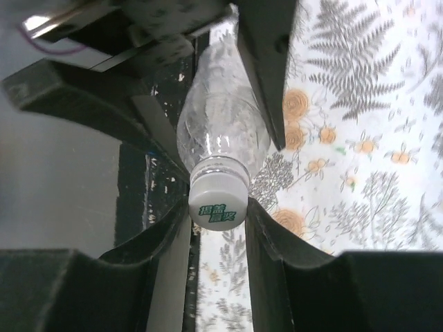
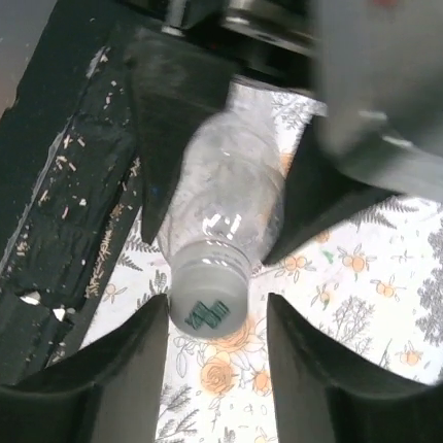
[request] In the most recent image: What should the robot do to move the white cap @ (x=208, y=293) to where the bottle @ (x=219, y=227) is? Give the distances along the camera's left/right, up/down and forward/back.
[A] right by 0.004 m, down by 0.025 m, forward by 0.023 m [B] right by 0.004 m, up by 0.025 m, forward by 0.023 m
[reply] [B]
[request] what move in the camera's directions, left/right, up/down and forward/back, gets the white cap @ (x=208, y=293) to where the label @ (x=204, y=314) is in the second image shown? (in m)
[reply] left by 0.002 m, down by 0.008 m, forward by 0.006 m
